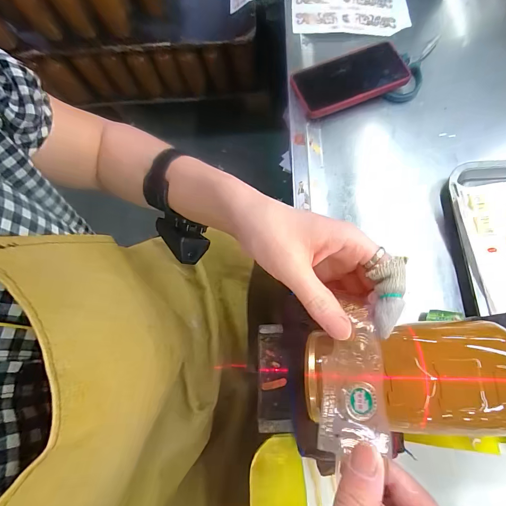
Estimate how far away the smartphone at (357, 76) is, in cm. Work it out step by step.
Opposite edges: (296, 98), (404, 61)
Physical span across the line of sight ≈ 17.1 cm
Span in the image = sqrt((404 - 296)^2 + (98 - 61)^2) = 114 px
Focal length ≈ 300 px
Distance from the camera = focal length * physical span / span in the image = 300 * 17.1 / 114 = 45.0 cm
